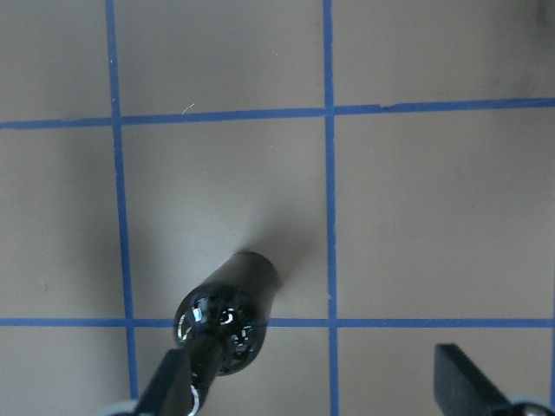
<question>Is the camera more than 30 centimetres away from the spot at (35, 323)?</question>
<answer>yes</answer>
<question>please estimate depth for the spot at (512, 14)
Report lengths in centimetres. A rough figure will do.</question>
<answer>It's about 41 centimetres away.</answer>
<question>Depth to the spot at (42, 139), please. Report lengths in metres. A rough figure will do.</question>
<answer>Estimated at 0.46 metres.</answer>
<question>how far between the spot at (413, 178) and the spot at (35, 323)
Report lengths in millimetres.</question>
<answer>Around 480 millimetres, point to point.</answer>
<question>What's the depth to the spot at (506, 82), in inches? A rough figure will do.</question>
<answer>About 16 inches.</answer>
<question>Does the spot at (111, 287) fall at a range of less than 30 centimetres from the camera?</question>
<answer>no</answer>
